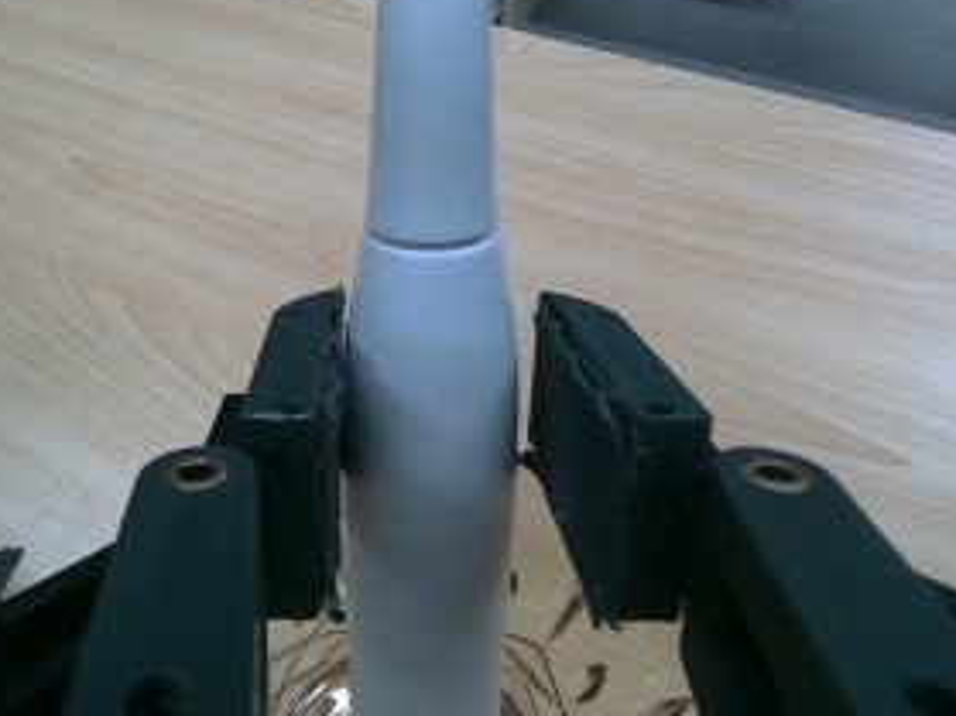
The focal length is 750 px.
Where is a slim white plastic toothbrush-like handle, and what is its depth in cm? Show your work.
Position in the image: (430, 409)
Opposite edges: (351, 304), (508, 304)
Size in the image = 508 - 351 = 157 px
Physical size ≈ 1.9 cm
Depth = focal length · physical size / size in the image = 750 · 1.9 / 157 = 9.1 cm
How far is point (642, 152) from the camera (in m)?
0.320
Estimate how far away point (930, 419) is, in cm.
23.4
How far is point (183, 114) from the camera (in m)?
0.338
